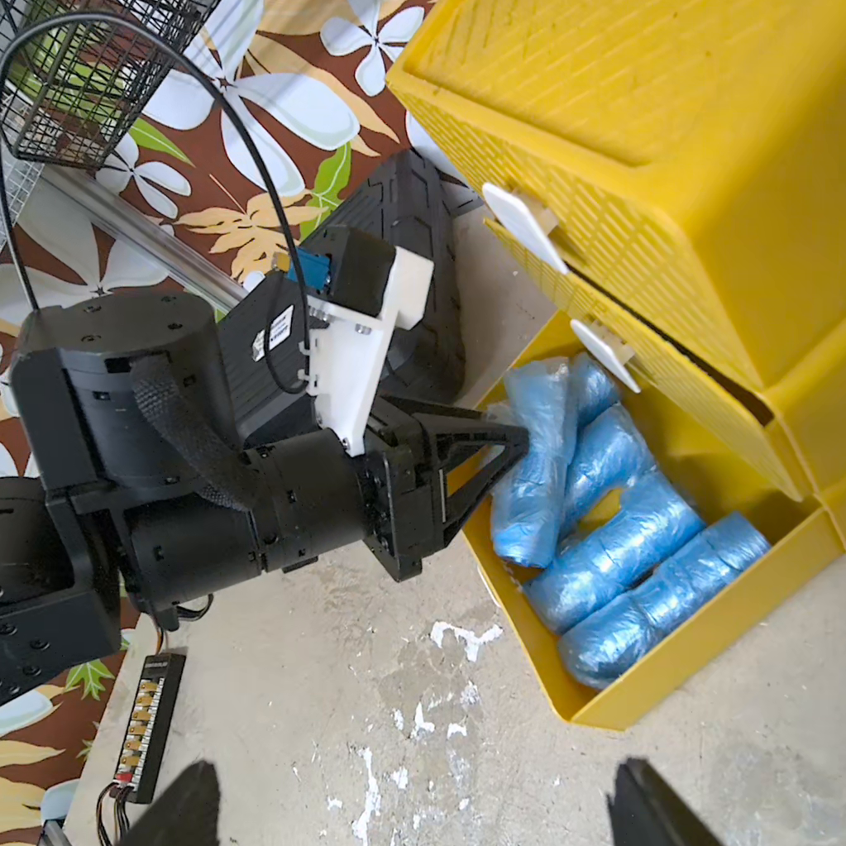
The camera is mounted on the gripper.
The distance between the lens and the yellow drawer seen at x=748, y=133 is 10.5 centimetres.
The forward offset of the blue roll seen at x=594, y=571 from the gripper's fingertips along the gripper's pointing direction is 18.4 centimetres.
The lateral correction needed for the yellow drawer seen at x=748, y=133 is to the right.
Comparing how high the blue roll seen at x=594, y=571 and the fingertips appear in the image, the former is higher.
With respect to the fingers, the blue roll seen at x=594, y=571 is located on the right.
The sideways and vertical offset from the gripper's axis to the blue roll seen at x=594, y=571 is 9.6 centimetres right and 8.8 centimetres down.
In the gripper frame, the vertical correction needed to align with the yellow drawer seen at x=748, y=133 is 9.5 centimetres up.
